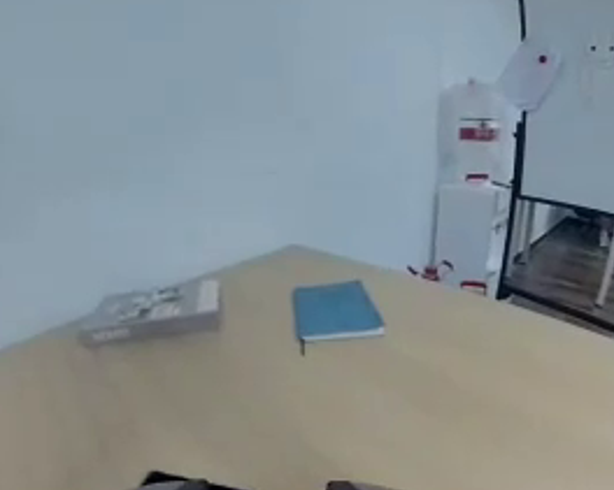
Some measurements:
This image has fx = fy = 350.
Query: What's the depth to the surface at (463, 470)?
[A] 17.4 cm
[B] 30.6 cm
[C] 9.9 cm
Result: B
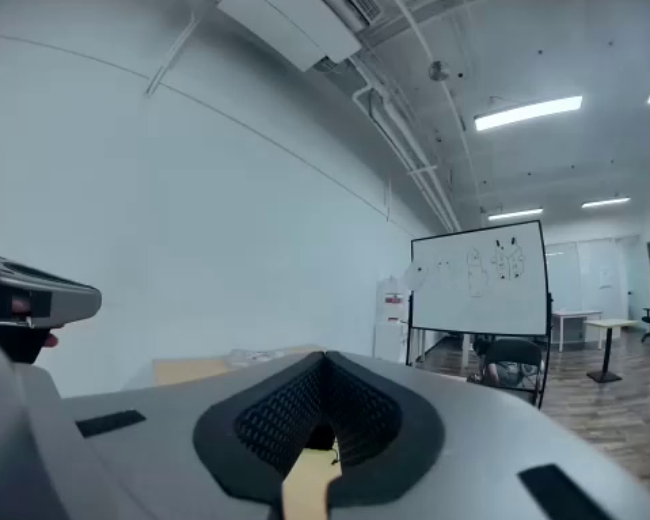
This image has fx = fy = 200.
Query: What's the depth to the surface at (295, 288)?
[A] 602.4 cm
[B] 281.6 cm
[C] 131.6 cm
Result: C
